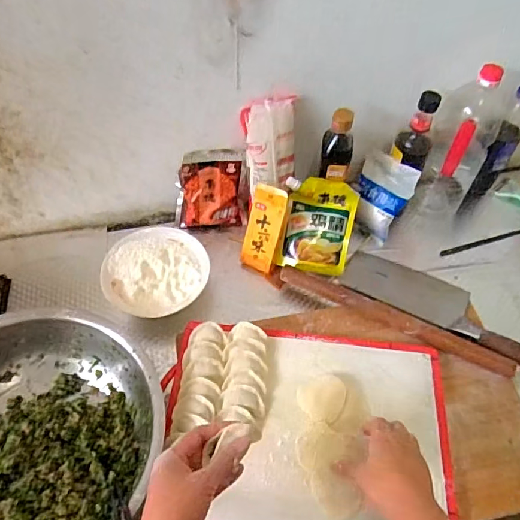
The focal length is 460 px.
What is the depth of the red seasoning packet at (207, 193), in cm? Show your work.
Edge pixels: (212, 149), (212, 227)
True size ~ 14.3 cm
Size in pixels = 227 - 149 = 78 px
Distance = focal length * true size / size in pixels = 460 * 14.3 / 78 = 84.3 cm
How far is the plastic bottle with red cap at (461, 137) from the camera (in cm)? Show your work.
Edge pixels: (493, 62), (423, 213)
True size ~ 29.4 cm
Size in pixels = sqrt((493 - 423)**2 + (213 - 62)**2) = 166 px
Distance = focal length * true size / size in pixels = 460 * 29.4 / 166 = 81.5 cm
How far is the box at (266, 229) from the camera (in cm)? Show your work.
Edge pixels: (273, 186), (254, 270)
True size ~ 14.6 cm
Size in pixels = sqrt((273 - 254)**2 + (270 - 186)**2) = 86 px
Distance = focal length * true size / size in pixels = 460 * 14.6 / 86 = 78.1 cm
